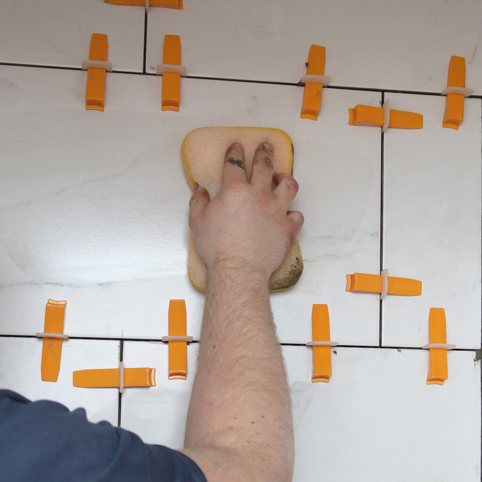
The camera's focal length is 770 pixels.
Prompt: How far is the ribbed orange plastic wedge near (52, 343) to the tile spacer near (115, 378)?
1: 3.3cm 2: 5.3cm 3: 8.4cm 4: 13.4cm
Response: 3

Prompt: Give your best guess for how wide the yellow sponge is.
1: 6.3cm 2: 12.4cm 3: 24.2cm 4: 47.4cm
Response: 2

Prompt: What's the overall length of the yellow sponge?
1: 13.6cm 2: 20.6cm 3: 31.1cm 4: 9.0cm
Response: 2

Prompt: In the real world, how long is the tile spacer near (115, 378)?
1: 4.8cm 2: 19.6cm 3: 9.7cm 4: 39.7cm
Response: 3

Prompt: Can I get the width of the ribbed orange plastic wedge near (52, 343)?
1: 2.2cm 2: 4.7cm
Response: 1

